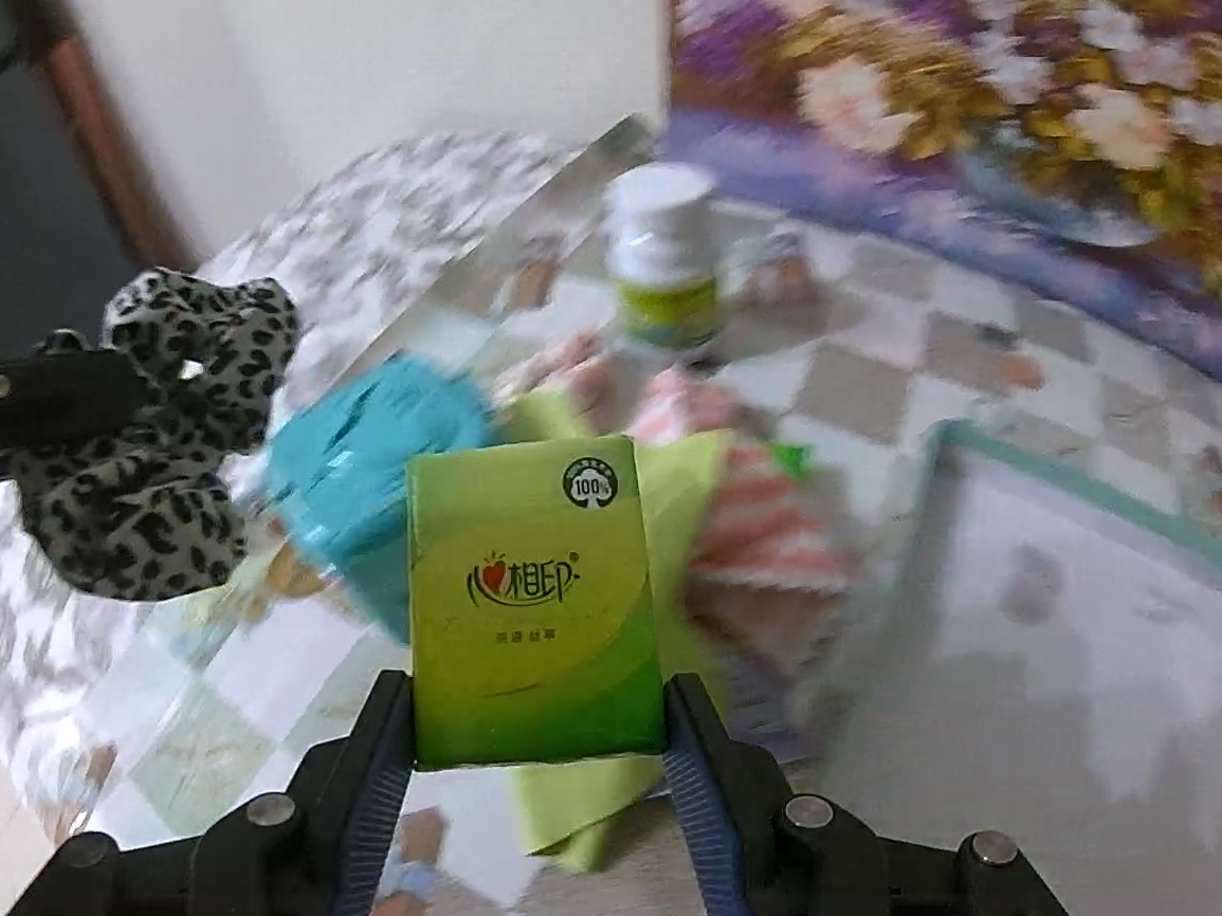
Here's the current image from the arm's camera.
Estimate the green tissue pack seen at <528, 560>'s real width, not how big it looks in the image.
4.3 centimeters
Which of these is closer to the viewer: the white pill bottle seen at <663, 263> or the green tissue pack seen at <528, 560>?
the green tissue pack
